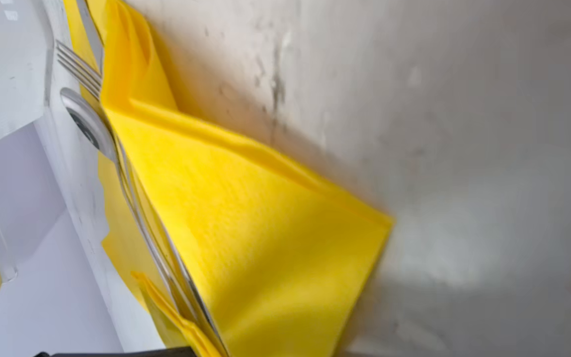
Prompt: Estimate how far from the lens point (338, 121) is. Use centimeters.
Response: 6.5 centimeters

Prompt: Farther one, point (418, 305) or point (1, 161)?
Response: point (1, 161)

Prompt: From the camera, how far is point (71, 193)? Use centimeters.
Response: 46.1 centimeters

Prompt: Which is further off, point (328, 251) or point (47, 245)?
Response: point (47, 245)

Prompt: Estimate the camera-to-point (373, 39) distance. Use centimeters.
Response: 5.5 centimeters

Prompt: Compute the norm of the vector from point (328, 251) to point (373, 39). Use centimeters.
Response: 3.8 centimeters

